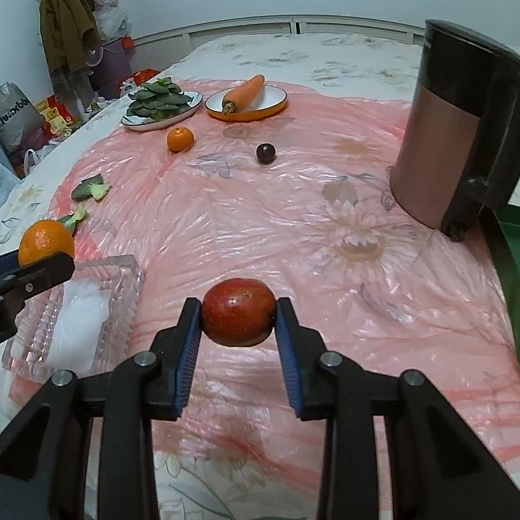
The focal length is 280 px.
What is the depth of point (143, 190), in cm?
38.5
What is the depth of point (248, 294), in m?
0.108
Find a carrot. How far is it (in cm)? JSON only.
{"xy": [241, 96], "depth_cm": 50.0}
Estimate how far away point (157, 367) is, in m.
0.070
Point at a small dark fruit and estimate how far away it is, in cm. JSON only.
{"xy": [266, 150], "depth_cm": 38.8}
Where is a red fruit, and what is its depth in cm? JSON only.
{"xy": [238, 308], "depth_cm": 10.5}
